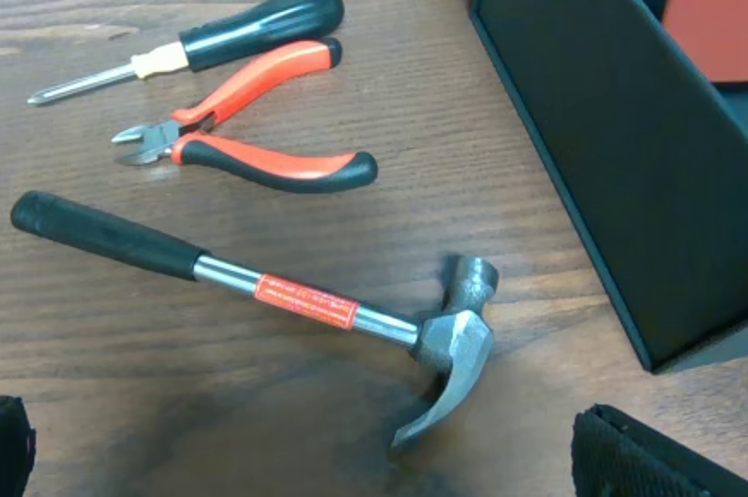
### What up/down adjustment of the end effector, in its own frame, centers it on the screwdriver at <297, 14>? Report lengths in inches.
up: 2

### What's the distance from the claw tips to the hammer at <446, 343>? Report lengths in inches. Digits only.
3

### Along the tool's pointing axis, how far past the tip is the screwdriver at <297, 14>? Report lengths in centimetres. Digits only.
20

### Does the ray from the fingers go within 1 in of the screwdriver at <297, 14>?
No

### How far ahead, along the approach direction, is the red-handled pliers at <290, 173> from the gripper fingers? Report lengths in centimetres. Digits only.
13

